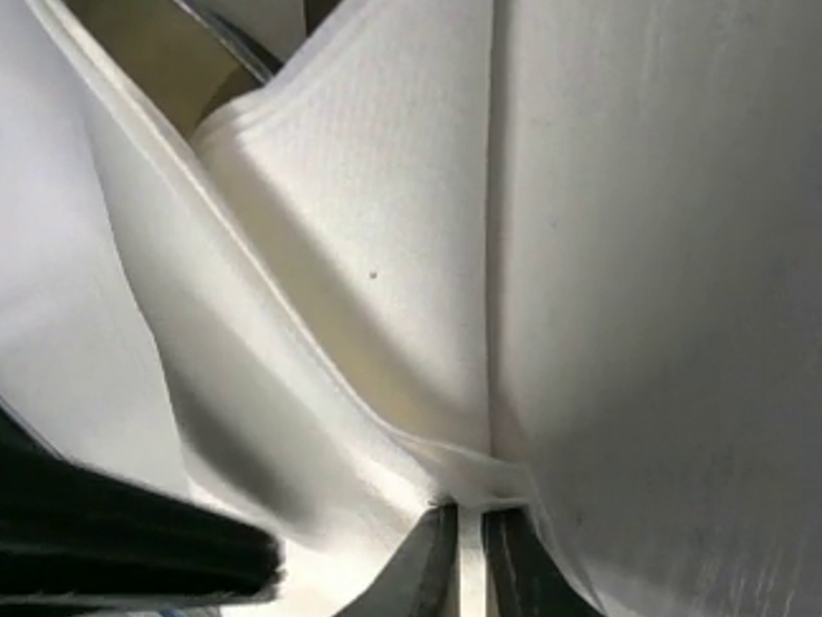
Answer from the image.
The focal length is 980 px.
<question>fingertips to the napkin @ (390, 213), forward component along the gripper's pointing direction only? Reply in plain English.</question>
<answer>Along the gripper's pointing direction, the napkin @ (390, 213) lies ahead of the fingertips by 0.5 in.</answer>
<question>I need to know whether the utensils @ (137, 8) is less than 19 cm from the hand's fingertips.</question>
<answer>yes</answer>
